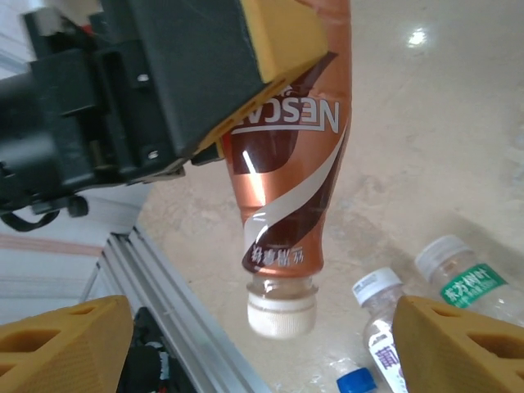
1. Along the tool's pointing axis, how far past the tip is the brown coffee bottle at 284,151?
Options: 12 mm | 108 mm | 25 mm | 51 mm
51 mm
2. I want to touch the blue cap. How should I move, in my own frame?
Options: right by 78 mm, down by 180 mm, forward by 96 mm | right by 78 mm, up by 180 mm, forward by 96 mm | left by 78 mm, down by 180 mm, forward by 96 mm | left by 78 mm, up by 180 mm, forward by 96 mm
right by 78 mm, down by 180 mm, forward by 96 mm
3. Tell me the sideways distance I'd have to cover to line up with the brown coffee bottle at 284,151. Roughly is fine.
right by 8 mm
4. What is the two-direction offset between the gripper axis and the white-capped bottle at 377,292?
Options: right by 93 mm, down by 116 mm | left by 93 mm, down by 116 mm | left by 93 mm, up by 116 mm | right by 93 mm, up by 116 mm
right by 93 mm, down by 116 mm
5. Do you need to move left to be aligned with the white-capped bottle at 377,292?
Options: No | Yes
No
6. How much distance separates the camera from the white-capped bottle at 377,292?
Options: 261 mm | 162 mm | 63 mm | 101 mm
261 mm
